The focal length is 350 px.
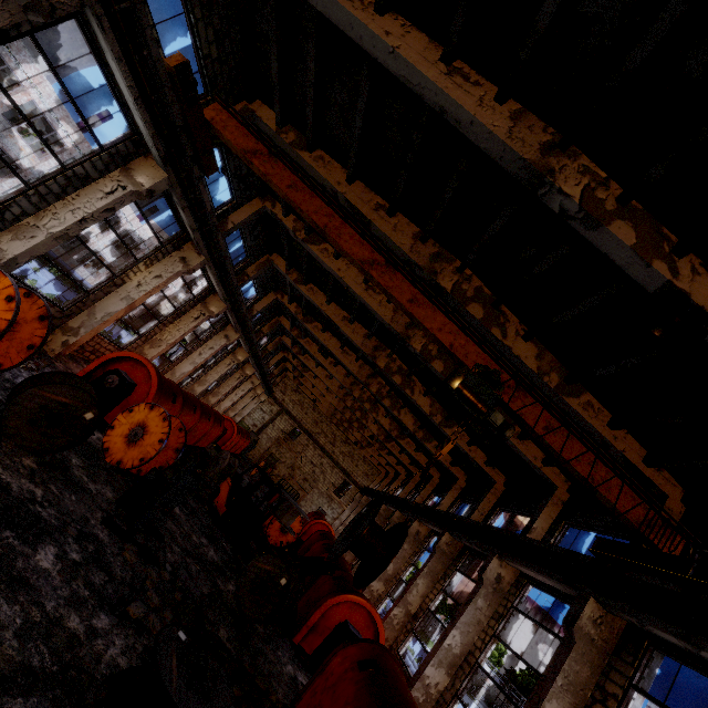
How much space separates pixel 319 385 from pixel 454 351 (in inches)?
1126

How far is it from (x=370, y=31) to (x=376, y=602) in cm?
2368

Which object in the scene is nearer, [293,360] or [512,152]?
[512,152]

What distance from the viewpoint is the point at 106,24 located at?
22.8 ft

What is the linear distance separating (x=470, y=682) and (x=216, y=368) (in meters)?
22.9

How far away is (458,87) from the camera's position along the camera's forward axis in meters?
6.78

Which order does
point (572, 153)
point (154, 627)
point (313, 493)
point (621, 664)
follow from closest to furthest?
point (154, 627) < point (572, 153) < point (621, 664) < point (313, 493)

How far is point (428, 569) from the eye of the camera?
16.5 m

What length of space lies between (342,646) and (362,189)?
1251 cm

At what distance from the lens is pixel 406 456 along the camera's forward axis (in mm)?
31344

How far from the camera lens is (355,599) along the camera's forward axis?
11.1m

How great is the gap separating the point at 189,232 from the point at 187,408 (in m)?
7.68

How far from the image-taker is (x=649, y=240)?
20.7 feet

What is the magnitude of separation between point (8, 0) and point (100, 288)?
867 centimetres

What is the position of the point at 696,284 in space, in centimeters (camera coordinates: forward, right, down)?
(618, 597, -121)

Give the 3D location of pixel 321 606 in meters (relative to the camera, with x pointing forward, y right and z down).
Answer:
(10.86, -1.00, 7.75)

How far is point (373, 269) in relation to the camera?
930cm

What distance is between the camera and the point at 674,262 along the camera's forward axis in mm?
6254

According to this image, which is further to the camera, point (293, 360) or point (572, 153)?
point (293, 360)

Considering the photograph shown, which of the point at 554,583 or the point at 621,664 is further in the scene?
the point at 554,583

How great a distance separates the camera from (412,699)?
6.83 m

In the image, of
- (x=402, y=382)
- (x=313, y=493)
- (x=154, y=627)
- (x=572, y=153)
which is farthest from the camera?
(x=313, y=493)

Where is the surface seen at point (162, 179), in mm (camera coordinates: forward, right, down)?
(10391, -5634, -5114)
